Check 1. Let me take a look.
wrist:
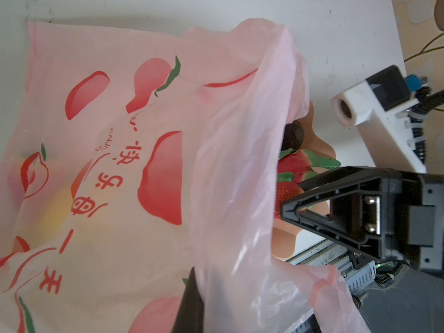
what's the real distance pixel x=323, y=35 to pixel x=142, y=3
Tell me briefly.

Close to 37.8 centimeters.

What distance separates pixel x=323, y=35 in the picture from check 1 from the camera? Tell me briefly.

Estimated at 46.4 centimeters.

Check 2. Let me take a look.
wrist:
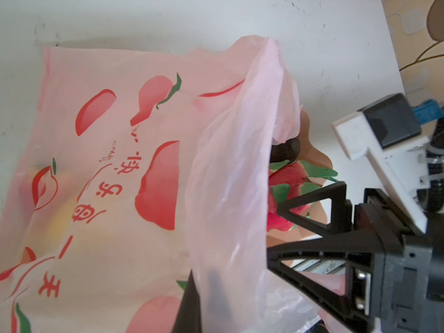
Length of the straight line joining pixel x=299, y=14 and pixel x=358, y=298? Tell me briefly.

51.6 centimeters or so.

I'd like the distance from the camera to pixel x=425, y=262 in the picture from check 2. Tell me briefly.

Roughly 13.8 centimeters.

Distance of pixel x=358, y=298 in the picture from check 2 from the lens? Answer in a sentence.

I'd say 16.0 centimeters.

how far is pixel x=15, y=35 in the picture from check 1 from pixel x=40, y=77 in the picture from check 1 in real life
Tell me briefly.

Around 5.7 centimeters.

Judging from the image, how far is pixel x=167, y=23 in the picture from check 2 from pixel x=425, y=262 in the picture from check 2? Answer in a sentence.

It's about 41.2 centimeters.

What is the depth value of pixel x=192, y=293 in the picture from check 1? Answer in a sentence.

Pixel x=192, y=293 in the picture from check 1 sits about 8.1 centimeters away.

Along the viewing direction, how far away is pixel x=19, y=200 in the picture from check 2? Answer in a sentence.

Its depth is about 24.1 centimeters.

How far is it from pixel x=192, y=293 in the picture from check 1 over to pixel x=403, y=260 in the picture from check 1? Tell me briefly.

Looks like 17.9 centimeters.

